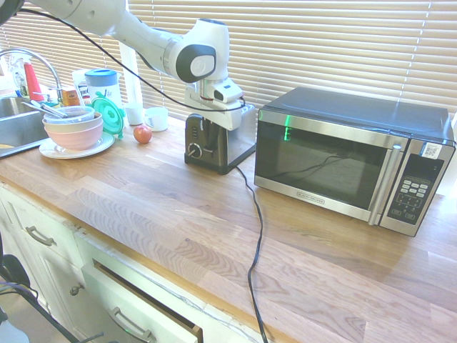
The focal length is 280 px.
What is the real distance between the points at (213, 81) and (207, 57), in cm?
8.3
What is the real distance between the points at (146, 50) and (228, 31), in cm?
19.6
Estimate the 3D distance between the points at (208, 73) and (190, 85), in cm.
15.7
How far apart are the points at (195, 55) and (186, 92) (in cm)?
22.0
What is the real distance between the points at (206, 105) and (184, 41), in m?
0.199
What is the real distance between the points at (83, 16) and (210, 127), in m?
0.436
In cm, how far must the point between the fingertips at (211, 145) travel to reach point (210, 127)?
7.0
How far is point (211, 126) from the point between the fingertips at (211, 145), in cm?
7.5
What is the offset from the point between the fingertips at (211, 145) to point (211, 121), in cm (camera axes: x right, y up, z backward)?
0.4, 6.1, 6.7
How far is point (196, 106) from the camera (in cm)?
81.5
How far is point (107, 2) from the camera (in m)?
0.442
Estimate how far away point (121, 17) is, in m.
0.483
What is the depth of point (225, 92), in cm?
70.7
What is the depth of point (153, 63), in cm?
67.4
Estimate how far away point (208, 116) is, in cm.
79.6
